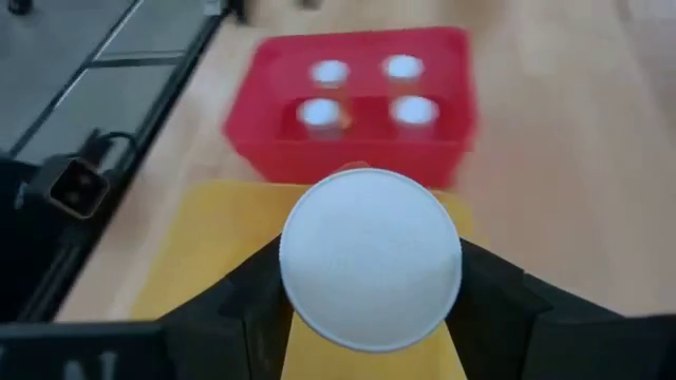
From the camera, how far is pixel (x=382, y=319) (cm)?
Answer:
7.7 centimetres.
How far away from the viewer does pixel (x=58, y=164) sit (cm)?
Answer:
28.4 centimetres.
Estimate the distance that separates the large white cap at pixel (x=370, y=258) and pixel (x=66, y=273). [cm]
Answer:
31.7 centimetres.
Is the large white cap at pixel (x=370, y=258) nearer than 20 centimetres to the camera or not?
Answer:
Yes.
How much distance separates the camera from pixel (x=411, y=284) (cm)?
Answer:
8.0 centimetres.
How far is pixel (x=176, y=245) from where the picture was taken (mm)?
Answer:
220 millimetres.
